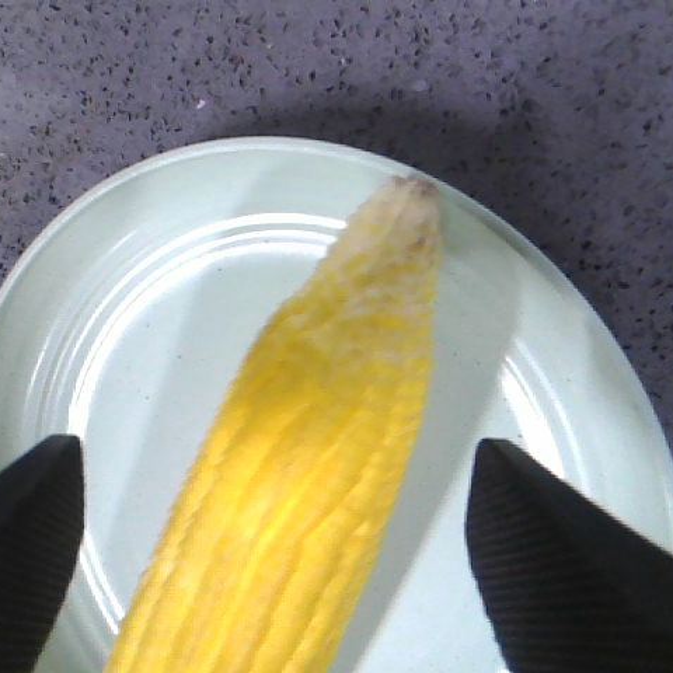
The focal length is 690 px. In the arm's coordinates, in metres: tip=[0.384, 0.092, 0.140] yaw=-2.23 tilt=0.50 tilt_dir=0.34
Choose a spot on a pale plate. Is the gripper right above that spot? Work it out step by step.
Pale plate: pixel (128, 316)
Spot straight below the gripper: (301, 477)
Error right in the image ≈ -0.079 m
Error up in the image ≈ 0.020 m
Image right, in the arm's axes = (cos(yaw), sin(yaw)) = (cos(-2.23), sin(-2.23)) = (-0.612, -0.790)
Image up, in the arm's axes = (-sin(yaw), cos(yaw)) = (0.790, -0.612)
Move = error right × image right + error up × image up = -0.079 × (-0.612, -0.790) + 0.020 × (0.790, -0.612) = (0.064, 0.050) m
Target = tip + move = (0.384, 0.092) + (0.064, 0.050) = (0.448, 0.142) m
Length of the move = √(0.064² + 0.050²) = 0.081 m
Lined up (within 0.02 m)? 0.081 ≥ 0.02, so no
